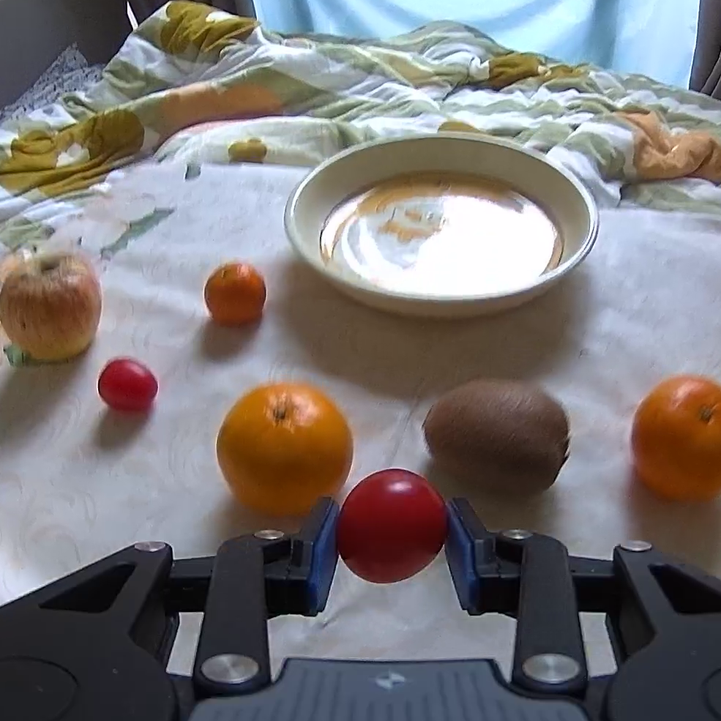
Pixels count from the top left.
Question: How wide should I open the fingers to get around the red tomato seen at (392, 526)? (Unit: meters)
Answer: About 0.029 m across.

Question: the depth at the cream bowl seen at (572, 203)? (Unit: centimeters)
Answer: It's 33.3 cm away.

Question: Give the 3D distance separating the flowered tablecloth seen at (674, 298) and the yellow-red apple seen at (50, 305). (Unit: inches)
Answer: The distance is about 14.7 in.

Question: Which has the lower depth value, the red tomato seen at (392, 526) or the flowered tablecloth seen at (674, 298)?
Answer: Pretty sure it's the red tomato.

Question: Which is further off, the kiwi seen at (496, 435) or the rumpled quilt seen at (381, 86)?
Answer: That's the rumpled quilt.

